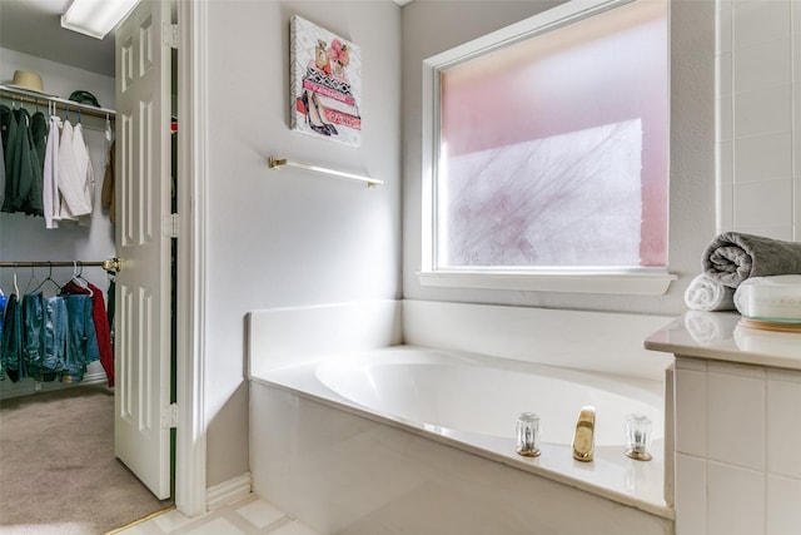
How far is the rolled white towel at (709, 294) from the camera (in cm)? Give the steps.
Edge pixels: (684, 292), (734, 292)
True size ≈ 12.2 cm
Apparent size = 734 − 684 = 50 px
Focal length ≈ 430 px
Depth = focal length × true size ÷ apparent size = 430 × 12.2 ÷ 50 = 104.9 cm
